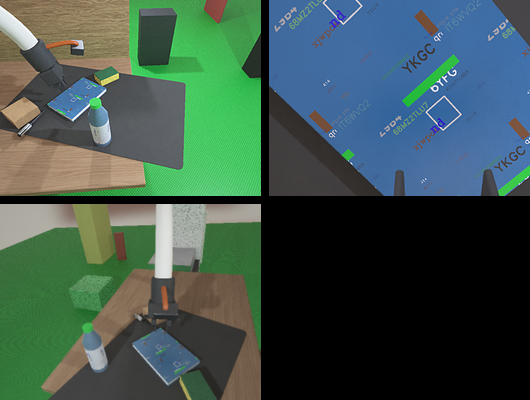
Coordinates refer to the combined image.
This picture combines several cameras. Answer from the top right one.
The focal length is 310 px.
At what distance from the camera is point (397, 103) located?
0.197 metres

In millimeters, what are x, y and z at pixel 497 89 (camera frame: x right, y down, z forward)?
(62, -5, 195)

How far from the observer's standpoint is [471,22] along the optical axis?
18.5 cm

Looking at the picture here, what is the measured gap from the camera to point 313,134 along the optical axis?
218 mm

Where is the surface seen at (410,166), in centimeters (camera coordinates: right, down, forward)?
(0.8, 4.5, 20.7)

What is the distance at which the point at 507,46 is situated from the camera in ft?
0.618

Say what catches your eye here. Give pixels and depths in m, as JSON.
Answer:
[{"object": "book", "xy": [409, 73], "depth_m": 0.193}]

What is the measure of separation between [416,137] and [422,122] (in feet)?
0.036

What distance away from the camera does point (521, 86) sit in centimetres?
19.4

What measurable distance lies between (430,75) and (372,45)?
4.0cm

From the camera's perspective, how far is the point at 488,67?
19.2cm

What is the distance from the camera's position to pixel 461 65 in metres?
0.191

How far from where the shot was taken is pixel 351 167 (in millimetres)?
224
